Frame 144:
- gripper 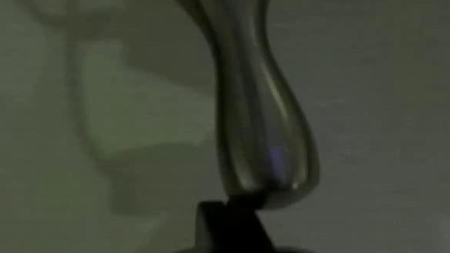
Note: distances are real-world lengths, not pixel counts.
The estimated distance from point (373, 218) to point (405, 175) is 2.8 centimetres.
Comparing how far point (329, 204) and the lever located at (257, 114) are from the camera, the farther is point (329, 204).
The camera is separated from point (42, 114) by 29.6 centimetres.
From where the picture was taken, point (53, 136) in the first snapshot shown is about 29.6 centimetres away.
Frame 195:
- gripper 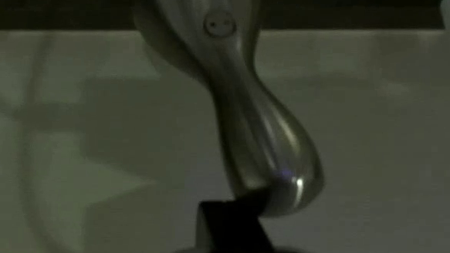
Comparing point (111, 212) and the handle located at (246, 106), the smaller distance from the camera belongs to the handle located at (246, 106).
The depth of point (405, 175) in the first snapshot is 31.8 centimetres.
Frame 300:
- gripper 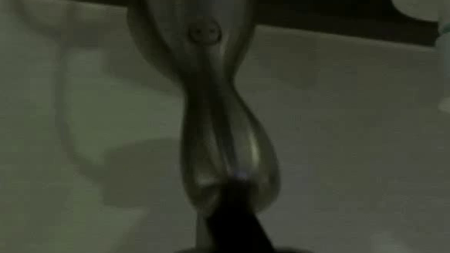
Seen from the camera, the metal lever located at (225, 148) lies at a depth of 16.4 centimetres.
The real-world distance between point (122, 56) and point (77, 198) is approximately 8.7 centimetres.
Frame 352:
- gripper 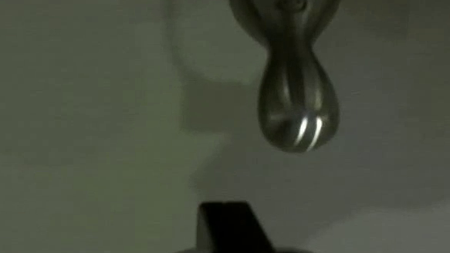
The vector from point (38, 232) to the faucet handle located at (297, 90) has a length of 22.0 centimetres.
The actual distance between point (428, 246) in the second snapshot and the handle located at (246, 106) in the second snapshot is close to 22.3 centimetres.
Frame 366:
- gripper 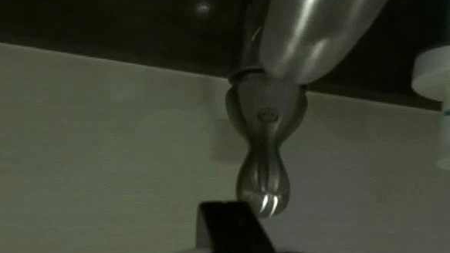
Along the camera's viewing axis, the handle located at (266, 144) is 34.3 centimetres out.
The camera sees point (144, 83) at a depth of 48.0 centimetres.
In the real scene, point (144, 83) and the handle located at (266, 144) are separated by 17.1 centimetres, point to point.
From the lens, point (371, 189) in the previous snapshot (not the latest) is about 38.8 centimetres away.
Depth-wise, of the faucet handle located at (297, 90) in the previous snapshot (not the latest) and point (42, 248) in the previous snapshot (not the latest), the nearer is the faucet handle located at (297, 90) in the previous snapshot (not the latest).
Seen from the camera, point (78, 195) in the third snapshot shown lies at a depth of 31.9 centimetres.
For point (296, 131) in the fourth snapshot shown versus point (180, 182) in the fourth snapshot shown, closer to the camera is point (296, 131) in the fourth snapshot shown.
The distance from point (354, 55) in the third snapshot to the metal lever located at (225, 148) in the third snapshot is 21.3 centimetres.
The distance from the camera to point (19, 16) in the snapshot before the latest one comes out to 37.3 centimetres.
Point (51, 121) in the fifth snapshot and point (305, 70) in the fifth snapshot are 30.2 centimetres apart.
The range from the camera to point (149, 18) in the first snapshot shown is 30.8 centimetres.
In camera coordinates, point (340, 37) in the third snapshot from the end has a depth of 35.7 centimetres.
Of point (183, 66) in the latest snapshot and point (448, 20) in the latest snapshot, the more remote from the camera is point (183, 66) in the latest snapshot.
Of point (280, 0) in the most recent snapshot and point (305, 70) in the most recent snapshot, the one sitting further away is point (305, 70) in the most recent snapshot.
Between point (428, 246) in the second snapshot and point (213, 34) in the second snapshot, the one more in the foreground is point (213, 34) in the second snapshot.
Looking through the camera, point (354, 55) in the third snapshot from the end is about 35.8 centimetres away.
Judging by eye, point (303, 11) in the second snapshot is 33.9 centimetres from the camera.
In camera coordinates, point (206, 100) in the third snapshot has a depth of 18.0 centimetres.
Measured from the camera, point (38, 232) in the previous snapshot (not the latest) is 37.2 centimetres away.
